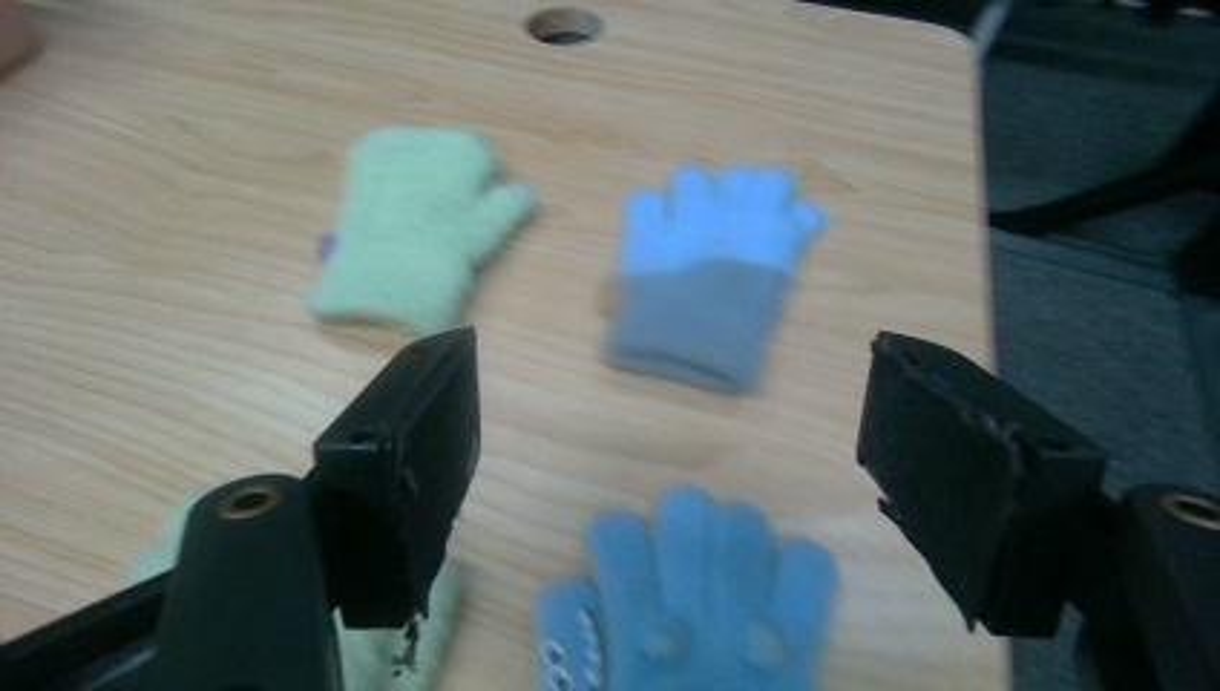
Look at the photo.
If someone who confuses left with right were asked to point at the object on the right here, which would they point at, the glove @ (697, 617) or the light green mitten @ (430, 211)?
the light green mitten

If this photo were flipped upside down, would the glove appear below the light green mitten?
no

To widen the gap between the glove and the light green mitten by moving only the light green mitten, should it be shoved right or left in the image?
left

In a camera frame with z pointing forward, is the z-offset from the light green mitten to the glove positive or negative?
negative

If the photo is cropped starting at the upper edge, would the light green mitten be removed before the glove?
yes

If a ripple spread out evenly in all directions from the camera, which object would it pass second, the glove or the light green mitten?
the light green mitten

